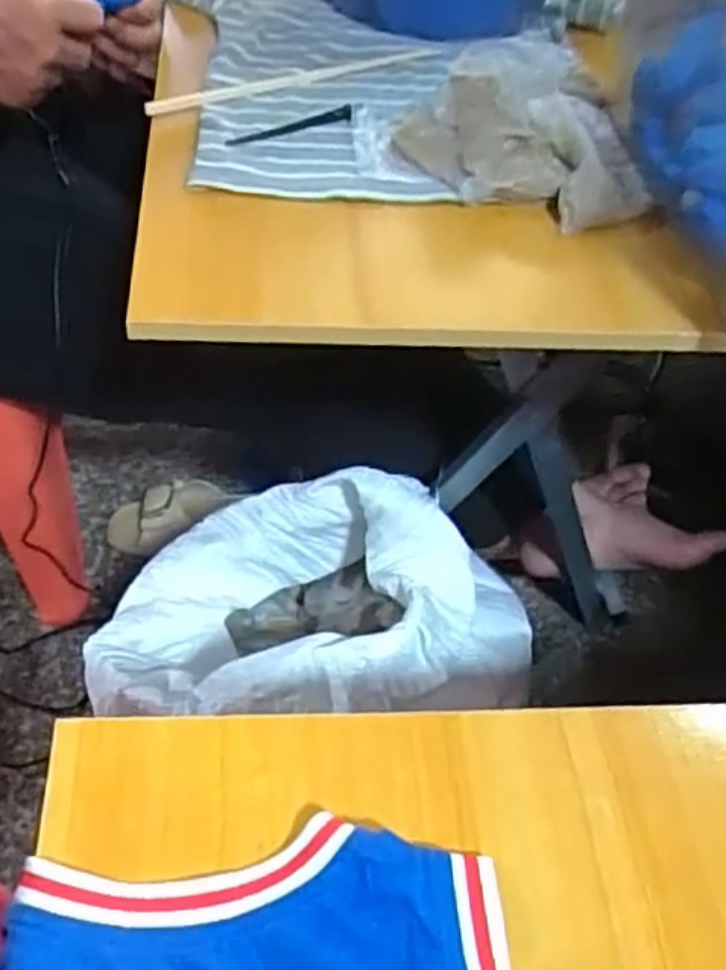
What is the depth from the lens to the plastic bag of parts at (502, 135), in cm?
56.4
